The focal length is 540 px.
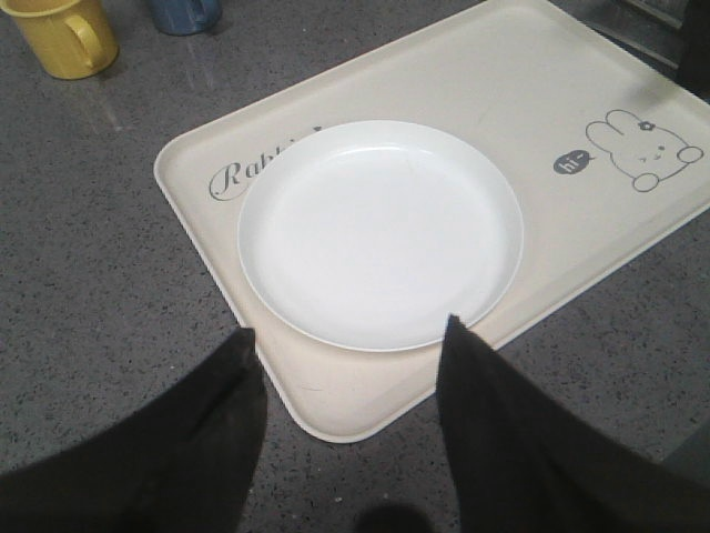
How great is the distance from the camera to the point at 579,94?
1.434 ft

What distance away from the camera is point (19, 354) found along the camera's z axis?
1.088ft

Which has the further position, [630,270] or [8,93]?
[8,93]

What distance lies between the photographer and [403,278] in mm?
346

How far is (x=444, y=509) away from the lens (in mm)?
271

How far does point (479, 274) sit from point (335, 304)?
9.3 cm

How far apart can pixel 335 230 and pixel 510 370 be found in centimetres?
27.7

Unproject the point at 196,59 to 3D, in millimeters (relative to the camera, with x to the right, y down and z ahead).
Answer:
(-144, -165, 494)

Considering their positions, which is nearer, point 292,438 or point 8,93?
point 292,438

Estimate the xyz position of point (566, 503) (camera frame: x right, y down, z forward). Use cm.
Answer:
(2.6, 3.2, 6.7)

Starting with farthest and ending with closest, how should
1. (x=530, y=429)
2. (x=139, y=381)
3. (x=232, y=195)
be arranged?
(x=232, y=195) > (x=139, y=381) > (x=530, y=429)

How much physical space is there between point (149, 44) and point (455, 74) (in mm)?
284

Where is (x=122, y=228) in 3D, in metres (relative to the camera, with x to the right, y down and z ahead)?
(-0.164, -0.010, 0.384)

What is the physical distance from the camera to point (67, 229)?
15.19 inches

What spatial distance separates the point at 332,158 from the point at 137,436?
0.342 meters

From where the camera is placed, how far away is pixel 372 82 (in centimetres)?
46.0

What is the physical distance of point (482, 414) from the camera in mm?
96

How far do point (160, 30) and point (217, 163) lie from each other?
196mm

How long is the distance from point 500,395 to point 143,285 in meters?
0.312

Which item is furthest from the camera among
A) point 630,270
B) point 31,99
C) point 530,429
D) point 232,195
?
point 31,99

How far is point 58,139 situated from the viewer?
17.36 inches

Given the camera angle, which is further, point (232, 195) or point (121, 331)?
point (232, 195)

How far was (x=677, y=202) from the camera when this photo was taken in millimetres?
370
